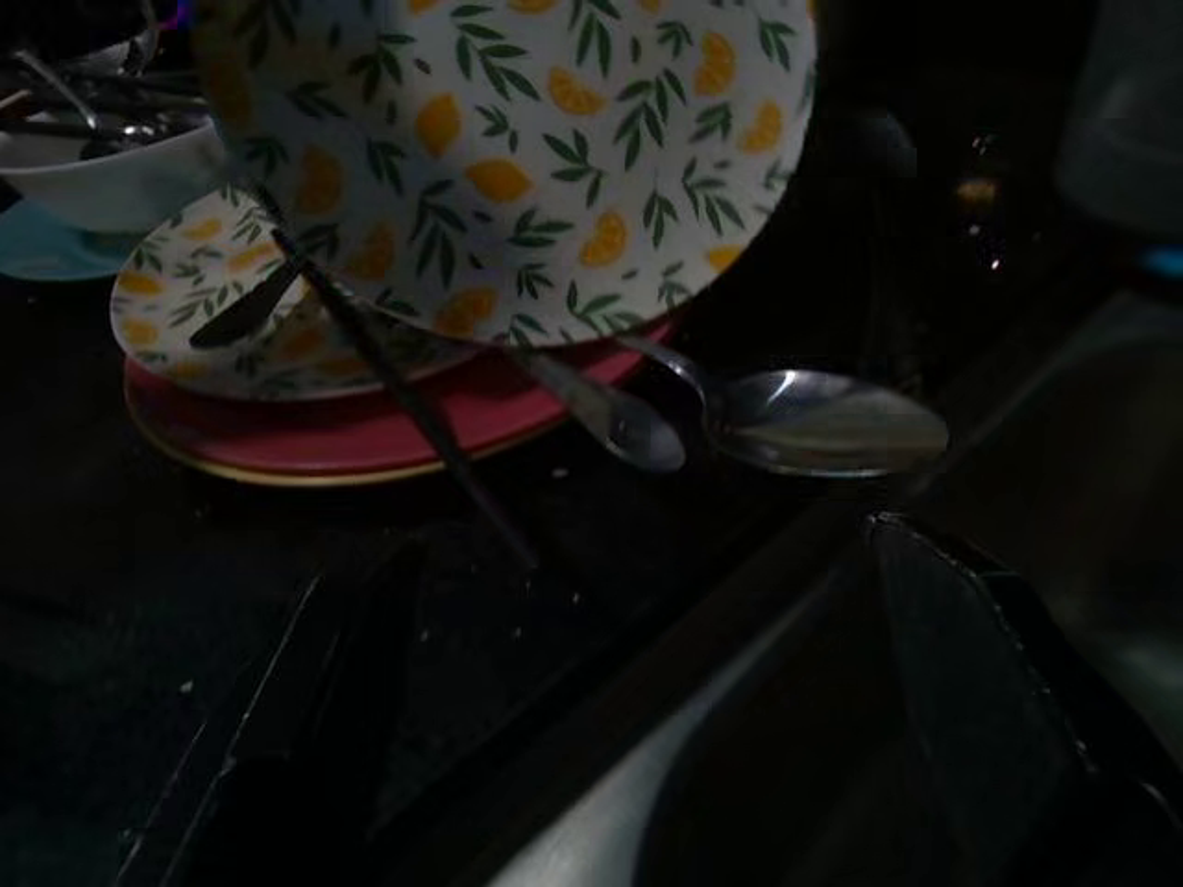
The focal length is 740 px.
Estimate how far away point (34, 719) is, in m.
0.174
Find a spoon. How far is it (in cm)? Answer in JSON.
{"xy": [823, 422], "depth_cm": 20.2}
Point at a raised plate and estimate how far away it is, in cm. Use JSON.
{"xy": [536, 167], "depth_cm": 24.3}
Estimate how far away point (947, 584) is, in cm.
8.7
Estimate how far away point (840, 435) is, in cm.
19.9
